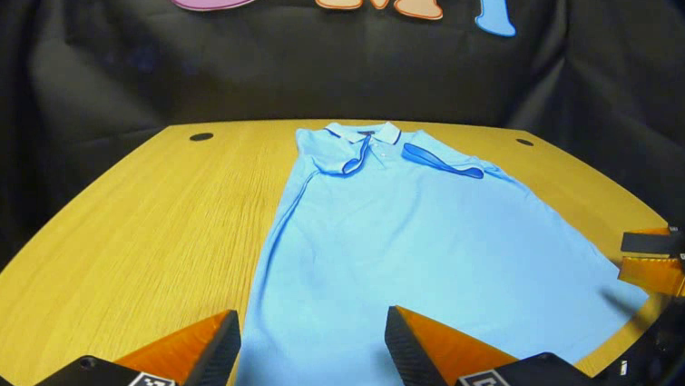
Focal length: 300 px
depth to point (66, 161)	52.3 centimetres
distance from point (145, 157) to point (102, 238)	28.2 centimetres
point (145, 157) z distance from camera	46.1 centimetres
